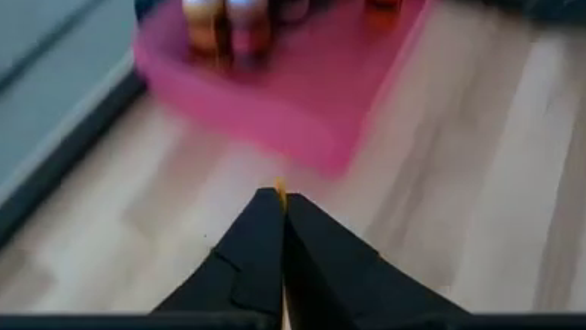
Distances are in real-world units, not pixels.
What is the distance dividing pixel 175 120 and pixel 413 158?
187 millimetres

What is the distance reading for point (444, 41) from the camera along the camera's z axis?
0.44 meters

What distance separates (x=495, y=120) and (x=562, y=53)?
102 millimetres

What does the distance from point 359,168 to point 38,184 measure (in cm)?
23.6

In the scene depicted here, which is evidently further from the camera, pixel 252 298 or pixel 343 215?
pixel 343 215

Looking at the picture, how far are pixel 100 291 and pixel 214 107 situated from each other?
147mm

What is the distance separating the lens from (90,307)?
0.31 meters

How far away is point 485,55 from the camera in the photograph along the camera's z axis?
43.5cm

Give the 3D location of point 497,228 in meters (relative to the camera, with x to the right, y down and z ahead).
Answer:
(0.133, 0.041, 0.344)

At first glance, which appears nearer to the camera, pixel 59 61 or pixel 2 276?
pixel 2 276

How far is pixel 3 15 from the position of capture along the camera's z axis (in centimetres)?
175.8

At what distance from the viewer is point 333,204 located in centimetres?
35.3

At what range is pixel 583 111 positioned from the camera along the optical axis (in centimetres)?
40.0

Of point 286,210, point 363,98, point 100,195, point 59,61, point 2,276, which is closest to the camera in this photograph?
point 286,210

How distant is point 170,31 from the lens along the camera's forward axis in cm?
38.6

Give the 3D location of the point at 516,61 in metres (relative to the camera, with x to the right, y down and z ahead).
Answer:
(0.186, -0.088, 0.430)

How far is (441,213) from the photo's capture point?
35.0cm

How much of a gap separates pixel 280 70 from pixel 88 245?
8.27 inches

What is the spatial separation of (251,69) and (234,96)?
9.2 cm

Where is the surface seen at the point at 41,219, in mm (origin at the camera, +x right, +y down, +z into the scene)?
(-183, 40, 342)

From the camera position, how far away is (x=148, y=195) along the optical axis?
355mm

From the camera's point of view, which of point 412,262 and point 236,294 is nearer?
point 236,294

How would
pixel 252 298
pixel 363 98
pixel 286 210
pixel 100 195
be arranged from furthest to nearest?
pixel 363 98, pixel 100 195, pixel 286 210, pixel 252 298
